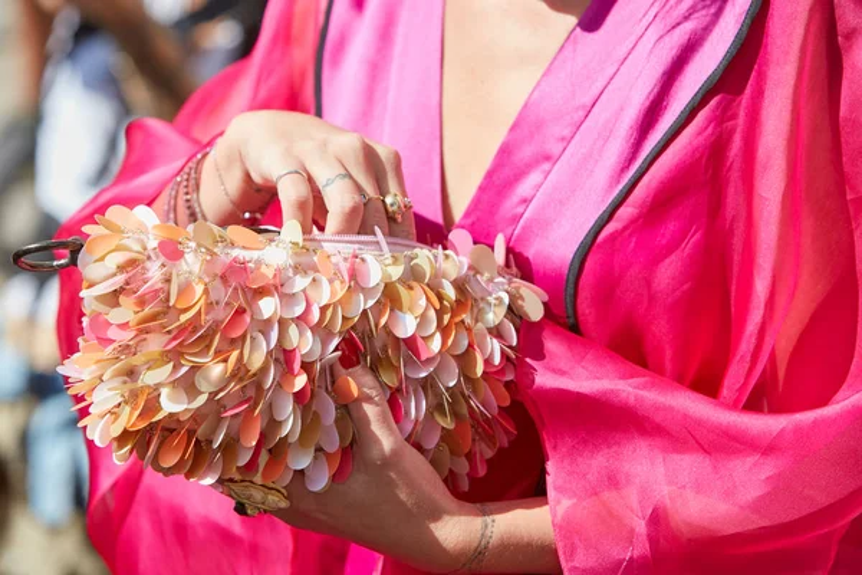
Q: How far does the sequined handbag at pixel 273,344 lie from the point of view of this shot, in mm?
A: ~838 mm.
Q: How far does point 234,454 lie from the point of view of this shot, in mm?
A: ~858 mm.
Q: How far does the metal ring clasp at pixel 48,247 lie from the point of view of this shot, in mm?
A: ~863 mm.
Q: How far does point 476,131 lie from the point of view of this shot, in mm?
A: ~1047 mm.
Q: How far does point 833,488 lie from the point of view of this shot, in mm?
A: ~901 mm.
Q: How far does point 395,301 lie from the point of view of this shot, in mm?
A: ~882 mm.
